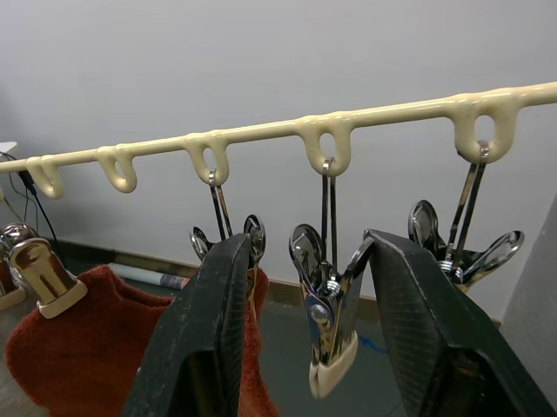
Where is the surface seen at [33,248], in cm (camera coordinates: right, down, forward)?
(-11.7, 2.0, 15.9)

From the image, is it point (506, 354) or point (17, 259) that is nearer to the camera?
point (506, 354)

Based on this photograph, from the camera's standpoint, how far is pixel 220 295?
0.069m

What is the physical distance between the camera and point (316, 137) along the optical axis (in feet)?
0.380

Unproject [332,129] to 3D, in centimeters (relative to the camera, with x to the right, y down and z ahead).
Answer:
(1.7, -2.6, 11.2)

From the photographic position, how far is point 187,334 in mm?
61

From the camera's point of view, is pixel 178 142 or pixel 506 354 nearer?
pixel 506 354

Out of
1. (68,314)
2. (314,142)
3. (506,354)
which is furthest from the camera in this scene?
(68,314)

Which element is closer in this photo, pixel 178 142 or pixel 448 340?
pixel 448 340

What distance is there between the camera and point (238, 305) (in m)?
0.074

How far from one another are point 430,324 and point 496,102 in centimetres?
7.2

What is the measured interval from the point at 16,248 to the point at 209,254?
0.125 m

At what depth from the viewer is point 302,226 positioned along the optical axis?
0.109m

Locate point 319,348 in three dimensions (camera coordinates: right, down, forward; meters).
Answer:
(0.014, 0.049, 0.117)

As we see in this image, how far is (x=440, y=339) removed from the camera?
0.060 m

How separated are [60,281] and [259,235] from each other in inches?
4.49

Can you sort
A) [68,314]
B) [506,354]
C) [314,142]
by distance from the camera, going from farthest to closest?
[68,314] > [314,142] > [506,354]

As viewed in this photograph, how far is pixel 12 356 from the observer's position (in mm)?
165

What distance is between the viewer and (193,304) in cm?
6.8

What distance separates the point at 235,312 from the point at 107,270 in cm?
14.2

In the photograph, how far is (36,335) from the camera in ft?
0.553

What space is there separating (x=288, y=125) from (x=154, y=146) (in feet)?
0.204
